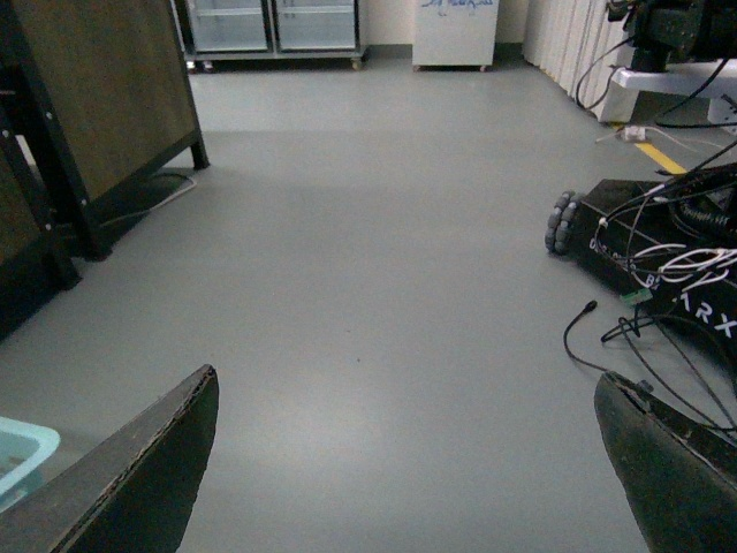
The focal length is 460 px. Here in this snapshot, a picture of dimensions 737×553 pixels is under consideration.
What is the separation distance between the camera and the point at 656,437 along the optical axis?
8.0 centimetres

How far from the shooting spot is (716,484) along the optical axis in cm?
6.9

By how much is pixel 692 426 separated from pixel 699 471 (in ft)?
0.033

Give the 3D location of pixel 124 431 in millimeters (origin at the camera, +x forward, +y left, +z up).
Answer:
(76, 41, -25)

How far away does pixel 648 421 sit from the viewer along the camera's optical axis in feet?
0.269

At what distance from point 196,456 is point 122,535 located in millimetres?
21

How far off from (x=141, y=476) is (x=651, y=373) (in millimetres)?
913

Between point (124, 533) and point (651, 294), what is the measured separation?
96.3 centimetres

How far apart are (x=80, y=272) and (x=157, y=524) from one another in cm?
128.1

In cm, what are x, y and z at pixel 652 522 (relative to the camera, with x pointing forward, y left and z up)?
(8.2, -5.1, -4.4)

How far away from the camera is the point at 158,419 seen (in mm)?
79

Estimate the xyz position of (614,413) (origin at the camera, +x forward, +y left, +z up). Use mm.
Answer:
(92, -50, -26)

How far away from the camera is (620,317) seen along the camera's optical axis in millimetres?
941

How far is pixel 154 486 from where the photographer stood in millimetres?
75

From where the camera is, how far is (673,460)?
7.7 centimetres

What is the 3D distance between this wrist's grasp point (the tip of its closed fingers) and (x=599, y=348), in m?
0.888

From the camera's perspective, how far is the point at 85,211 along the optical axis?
1154 millimetres

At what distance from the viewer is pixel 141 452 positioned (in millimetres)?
72
